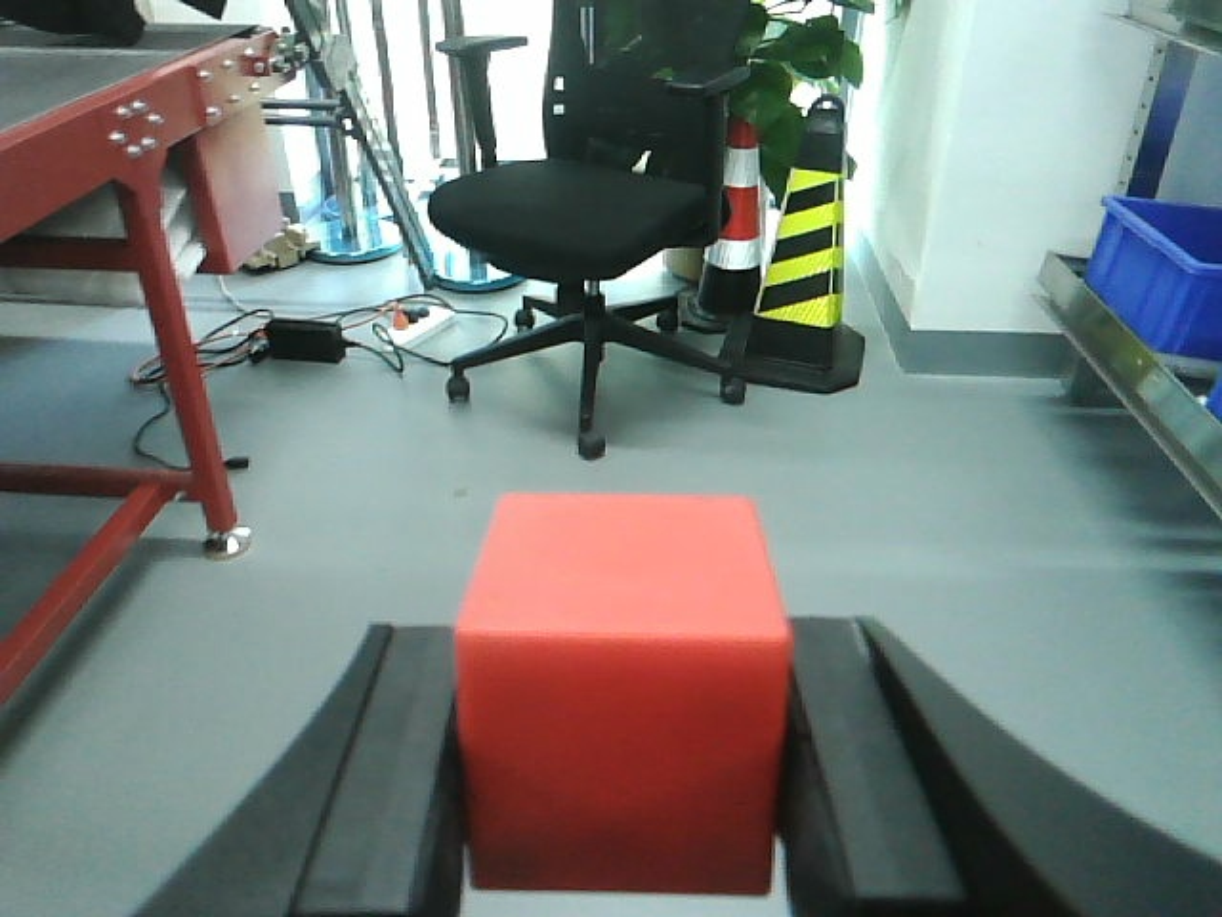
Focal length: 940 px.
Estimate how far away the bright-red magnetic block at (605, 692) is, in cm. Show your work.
True size: about 3.1 cm
Endpoints: (459, 689), (785, 697)
Apparent size = sqrt((785 - 459)^2 + (697 - 689)^2) = 326 px
Depth = focal length * true size / apparent size = 940 * 3.1 / 326 = 8.9 cm
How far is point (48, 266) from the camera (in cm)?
139.4
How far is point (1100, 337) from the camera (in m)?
1.698
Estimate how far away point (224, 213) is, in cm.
160.5
